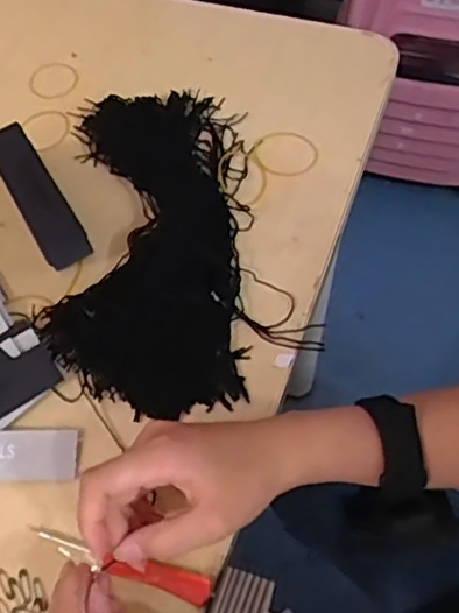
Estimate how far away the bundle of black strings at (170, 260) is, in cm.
51.5
